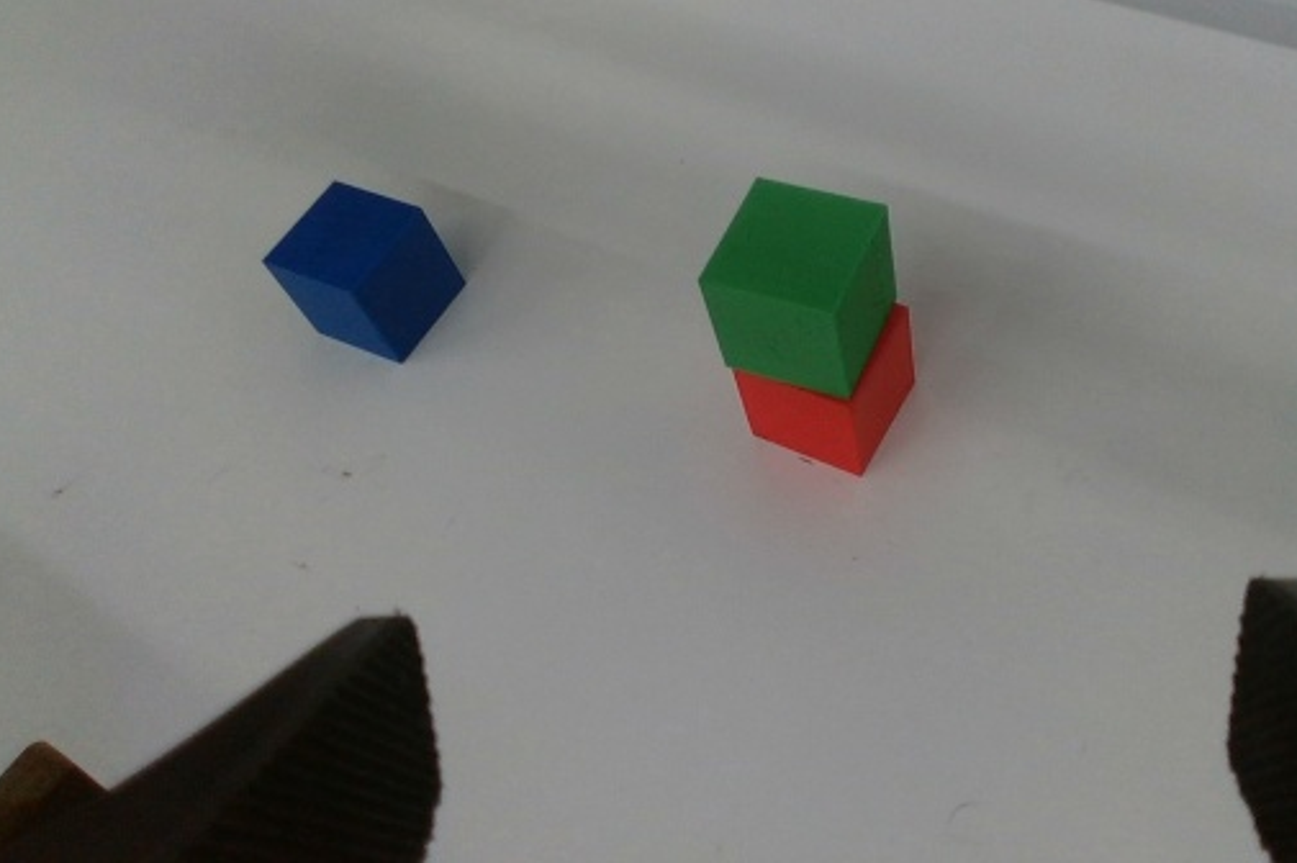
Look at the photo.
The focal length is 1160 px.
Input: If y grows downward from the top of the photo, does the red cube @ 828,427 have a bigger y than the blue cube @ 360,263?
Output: Yes.
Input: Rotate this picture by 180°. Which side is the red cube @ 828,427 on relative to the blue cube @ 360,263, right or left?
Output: Left.
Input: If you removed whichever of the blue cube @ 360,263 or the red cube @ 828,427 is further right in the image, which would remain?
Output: The blue cube.
